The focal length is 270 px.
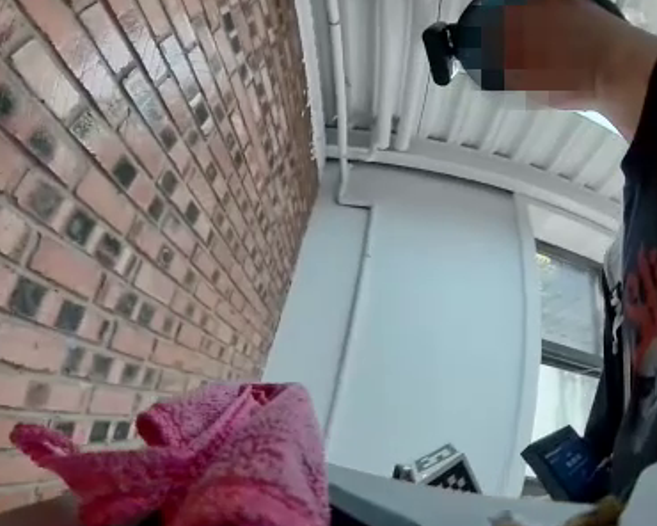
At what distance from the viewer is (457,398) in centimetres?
115.6

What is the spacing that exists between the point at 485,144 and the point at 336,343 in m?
1.684

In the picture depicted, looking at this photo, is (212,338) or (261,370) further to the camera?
(261,370)

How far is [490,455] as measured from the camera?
3.307 feet

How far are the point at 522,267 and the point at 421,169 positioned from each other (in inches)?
36.03

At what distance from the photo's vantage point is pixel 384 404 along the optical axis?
1153mm

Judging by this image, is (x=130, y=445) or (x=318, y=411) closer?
(x=130, y=445)

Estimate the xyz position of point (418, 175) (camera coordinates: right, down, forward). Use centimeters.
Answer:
(62.2, -61.4, 189.4)

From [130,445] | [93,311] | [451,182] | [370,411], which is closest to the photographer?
[93,311]

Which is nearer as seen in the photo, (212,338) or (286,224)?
(212,338)

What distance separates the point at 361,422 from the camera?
3.643ft

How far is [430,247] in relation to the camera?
158.4cm

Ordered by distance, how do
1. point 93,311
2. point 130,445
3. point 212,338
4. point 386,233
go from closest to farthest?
point 93,311 < point 130,445 < point 212,338 < point 386,233

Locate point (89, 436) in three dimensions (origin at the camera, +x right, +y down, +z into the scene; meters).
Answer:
(-0.407, 0.284, 0.285)

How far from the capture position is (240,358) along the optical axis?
36.78 inches

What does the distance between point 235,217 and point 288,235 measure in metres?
0.566

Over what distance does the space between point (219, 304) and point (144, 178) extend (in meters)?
0.427

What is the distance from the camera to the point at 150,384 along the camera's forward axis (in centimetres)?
45.2

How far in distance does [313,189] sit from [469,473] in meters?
1.622

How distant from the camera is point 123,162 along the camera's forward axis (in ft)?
1.175

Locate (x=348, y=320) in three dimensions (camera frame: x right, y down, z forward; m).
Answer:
(0.110, 0.293, 1.375)

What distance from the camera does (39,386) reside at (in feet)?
0.702

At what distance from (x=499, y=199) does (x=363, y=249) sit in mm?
1060
